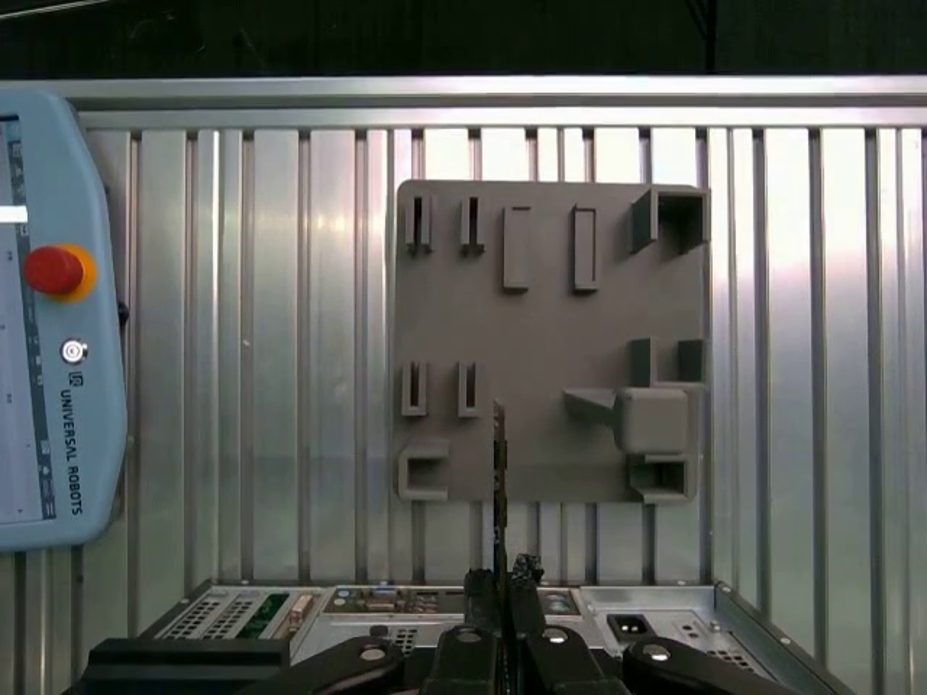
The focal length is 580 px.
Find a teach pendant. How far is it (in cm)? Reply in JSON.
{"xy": [45, 319], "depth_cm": 35.9}
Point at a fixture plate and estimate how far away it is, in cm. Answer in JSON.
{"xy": [551, 333], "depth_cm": 38.9}
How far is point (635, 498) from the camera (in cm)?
38.9
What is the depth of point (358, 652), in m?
0.103
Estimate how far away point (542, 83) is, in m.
0.396
